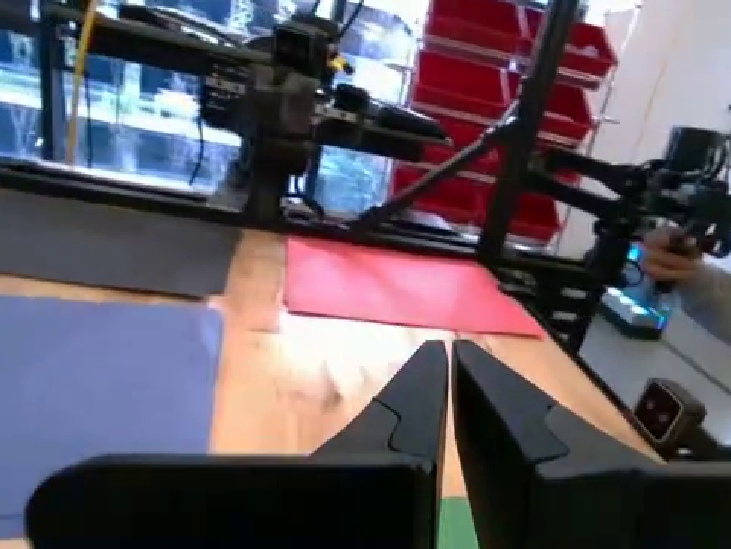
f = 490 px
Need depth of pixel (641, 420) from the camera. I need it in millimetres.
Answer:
427 mm
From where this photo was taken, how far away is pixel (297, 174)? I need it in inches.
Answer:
29.1 in
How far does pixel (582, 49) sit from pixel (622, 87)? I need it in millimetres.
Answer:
462 mm
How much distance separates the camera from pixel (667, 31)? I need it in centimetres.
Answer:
313.9 cm
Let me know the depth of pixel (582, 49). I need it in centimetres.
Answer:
303.0 cm
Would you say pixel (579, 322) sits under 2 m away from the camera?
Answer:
Yes
